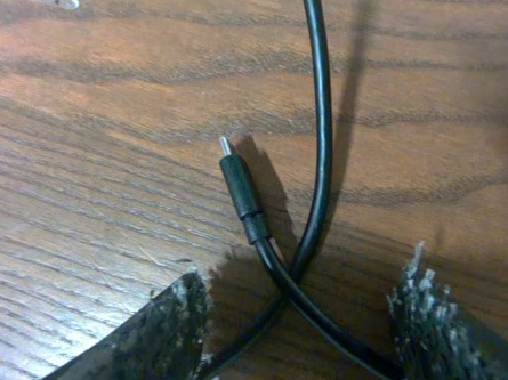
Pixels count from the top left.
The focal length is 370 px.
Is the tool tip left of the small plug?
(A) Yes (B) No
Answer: (B) No
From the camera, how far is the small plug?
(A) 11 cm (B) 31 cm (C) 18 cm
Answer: (A) 11 cm
